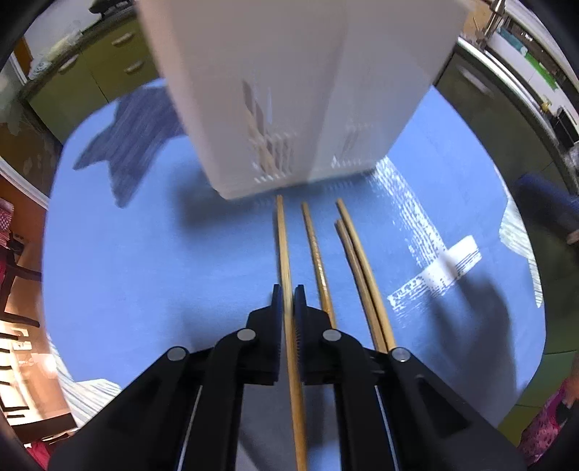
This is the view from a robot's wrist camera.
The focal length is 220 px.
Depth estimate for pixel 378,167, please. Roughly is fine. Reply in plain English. The camera is 7 inches from pixel 378,167.
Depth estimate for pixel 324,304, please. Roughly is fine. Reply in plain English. The camera is 5 inches from pixel 324,304.
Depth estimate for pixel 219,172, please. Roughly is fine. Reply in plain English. The camera is 5 inches from pixel 219,172.
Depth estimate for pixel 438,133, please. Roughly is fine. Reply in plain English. The camera is 8 inches from pixel 438,133.
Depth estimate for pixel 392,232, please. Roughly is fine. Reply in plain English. The camera is 6 inches from pixel 392,232.
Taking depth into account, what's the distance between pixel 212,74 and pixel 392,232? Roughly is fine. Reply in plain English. I'd say 6 inches.
